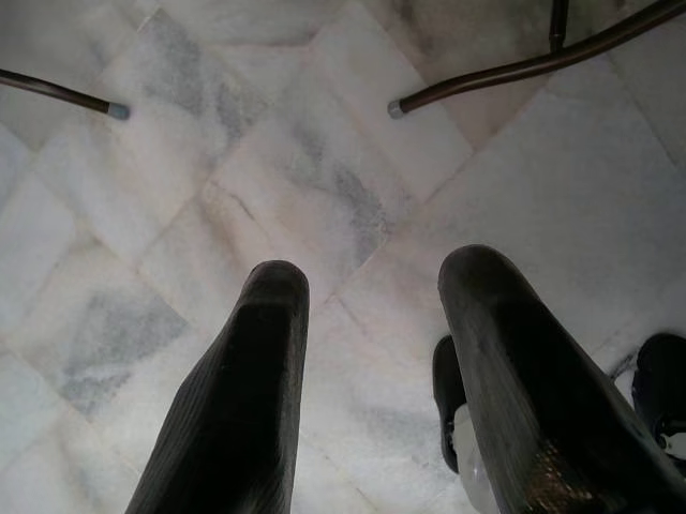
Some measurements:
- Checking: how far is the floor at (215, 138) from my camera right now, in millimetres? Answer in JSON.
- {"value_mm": 713}
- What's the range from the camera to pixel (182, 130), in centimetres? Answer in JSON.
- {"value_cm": 72.1}
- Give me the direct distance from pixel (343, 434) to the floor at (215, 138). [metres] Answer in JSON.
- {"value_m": 0.503}
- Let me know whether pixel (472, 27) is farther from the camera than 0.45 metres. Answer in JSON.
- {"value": true}
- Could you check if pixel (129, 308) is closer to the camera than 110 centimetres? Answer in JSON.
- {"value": true}
